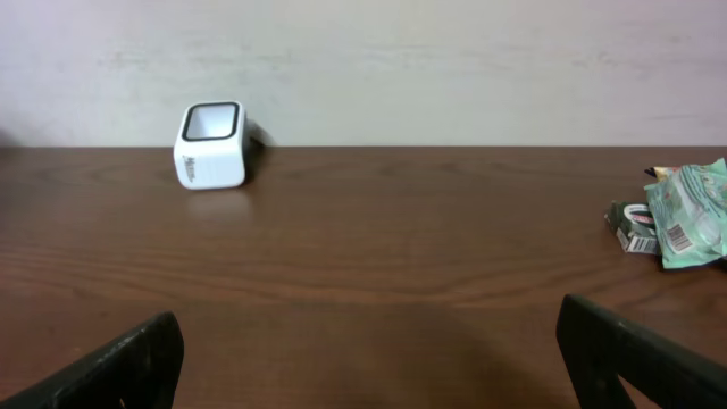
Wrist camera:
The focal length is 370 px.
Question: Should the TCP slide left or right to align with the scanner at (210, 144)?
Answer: left

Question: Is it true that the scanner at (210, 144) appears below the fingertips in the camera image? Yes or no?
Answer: no

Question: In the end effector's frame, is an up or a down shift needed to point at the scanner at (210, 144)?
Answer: down

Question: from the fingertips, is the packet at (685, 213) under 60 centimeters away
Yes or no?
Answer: yes

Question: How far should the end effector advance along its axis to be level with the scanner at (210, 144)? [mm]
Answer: 382 millimeters

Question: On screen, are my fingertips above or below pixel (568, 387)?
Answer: above

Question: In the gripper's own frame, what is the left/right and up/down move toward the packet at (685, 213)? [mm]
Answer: right: 299 millimeters, then down: 77 millimeters

